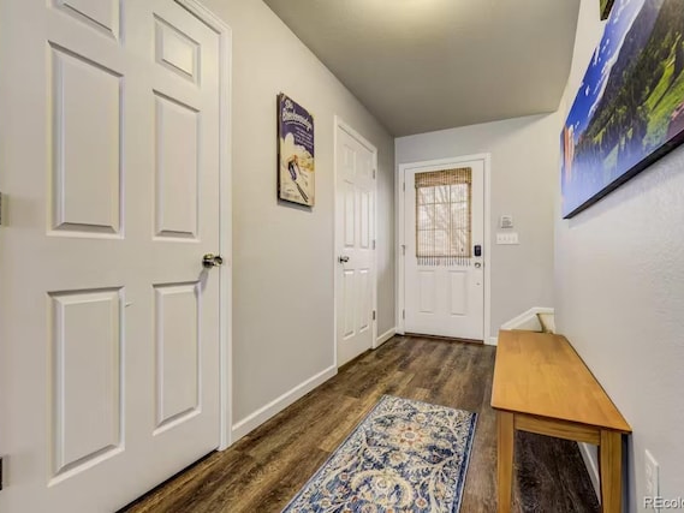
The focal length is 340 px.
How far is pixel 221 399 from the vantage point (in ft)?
5.45

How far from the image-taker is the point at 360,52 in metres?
2.45

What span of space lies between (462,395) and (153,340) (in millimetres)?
1934

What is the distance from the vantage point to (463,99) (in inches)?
124

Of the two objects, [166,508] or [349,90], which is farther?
[349,90]

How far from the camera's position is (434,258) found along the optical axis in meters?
3.96

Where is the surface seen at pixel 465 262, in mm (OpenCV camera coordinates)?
(1370, 65, 3799)

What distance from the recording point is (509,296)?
360cm

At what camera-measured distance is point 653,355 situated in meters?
0.85

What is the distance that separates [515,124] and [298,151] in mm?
2608

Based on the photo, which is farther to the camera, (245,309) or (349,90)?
(349,90)

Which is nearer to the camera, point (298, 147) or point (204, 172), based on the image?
point (204, 172)

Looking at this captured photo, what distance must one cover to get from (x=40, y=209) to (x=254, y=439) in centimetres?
139

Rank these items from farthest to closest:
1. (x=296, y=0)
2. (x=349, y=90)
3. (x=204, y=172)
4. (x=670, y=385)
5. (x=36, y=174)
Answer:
(x=349, y=90) > (x=296, y=0) > (x=204, y=172) > (x=36, y=174) > (x=670, y=385)

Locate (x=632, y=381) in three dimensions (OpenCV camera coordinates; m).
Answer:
(0.82, 0.35, 0.98)

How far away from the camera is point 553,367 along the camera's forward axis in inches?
60.7

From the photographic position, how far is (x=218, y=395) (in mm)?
1646

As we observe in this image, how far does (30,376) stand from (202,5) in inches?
63.6

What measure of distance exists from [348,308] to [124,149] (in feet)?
6.90

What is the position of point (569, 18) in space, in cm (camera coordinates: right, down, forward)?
(140, -147, 212)

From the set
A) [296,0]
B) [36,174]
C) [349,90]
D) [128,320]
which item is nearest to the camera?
[36,174]

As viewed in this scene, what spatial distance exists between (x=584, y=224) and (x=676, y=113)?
107 cm

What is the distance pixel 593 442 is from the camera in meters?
1.04
